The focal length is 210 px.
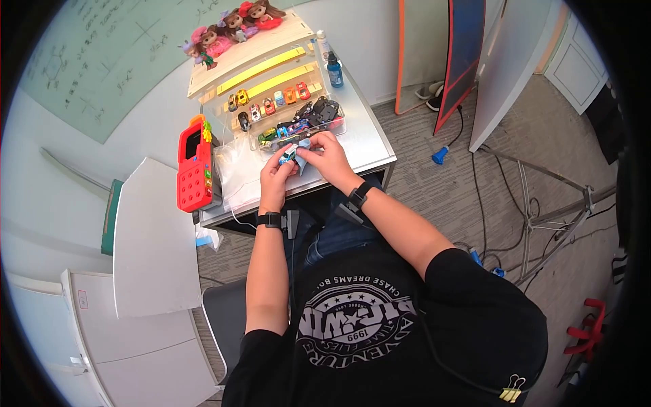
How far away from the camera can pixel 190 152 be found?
1.940 ft

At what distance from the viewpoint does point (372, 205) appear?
0.424m

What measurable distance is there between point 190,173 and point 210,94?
0.875 feet

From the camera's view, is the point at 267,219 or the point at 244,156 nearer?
the point at 267,219

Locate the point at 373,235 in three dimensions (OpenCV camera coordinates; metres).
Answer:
(0.149, 0.091, 0.514)

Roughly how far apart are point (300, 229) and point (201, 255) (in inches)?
44.07

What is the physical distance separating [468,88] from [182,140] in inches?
74.08

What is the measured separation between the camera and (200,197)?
48.1 centimetres

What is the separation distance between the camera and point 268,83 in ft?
1.807

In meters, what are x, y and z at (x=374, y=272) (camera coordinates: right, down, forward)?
(0.115, 0.141, 0.373)

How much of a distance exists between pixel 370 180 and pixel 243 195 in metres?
0.387

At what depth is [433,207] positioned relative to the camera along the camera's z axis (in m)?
1.106

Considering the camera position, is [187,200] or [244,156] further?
[244,156]

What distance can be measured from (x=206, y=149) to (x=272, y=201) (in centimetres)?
27.6

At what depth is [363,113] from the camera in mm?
555

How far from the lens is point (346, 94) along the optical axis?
1.946 feet

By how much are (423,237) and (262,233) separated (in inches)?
13.08

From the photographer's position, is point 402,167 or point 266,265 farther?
point 402,167

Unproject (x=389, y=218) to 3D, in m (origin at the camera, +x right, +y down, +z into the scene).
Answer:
(0.151, 0.039, 0.404)

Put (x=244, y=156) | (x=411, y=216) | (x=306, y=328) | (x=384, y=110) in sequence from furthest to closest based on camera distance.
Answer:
1. (x=384, y=110)
2. (x=244, y=156)
3. (x=411, y=216)
4. (x=306, y=328)

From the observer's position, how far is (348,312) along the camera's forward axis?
29.7 cm

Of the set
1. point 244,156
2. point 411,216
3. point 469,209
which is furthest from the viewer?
point 469,209

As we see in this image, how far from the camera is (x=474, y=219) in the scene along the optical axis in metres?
1.029
